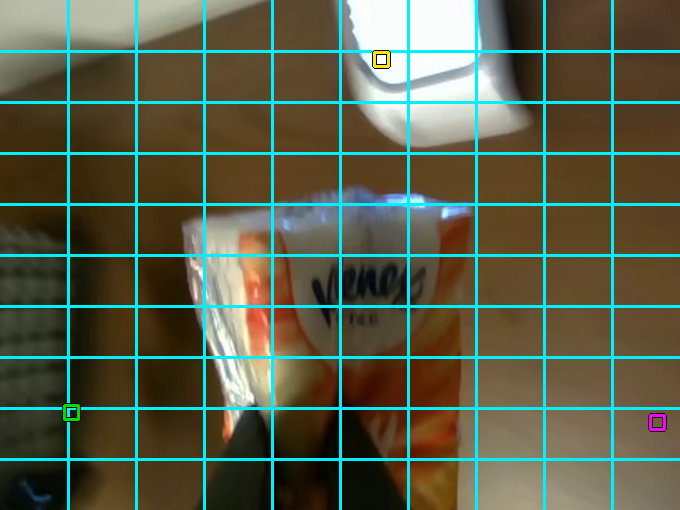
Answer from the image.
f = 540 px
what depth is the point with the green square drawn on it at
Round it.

24 in

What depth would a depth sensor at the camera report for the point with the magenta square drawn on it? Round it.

13 in

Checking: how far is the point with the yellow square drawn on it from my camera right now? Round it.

14 in

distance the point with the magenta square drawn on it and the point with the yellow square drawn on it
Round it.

11 in

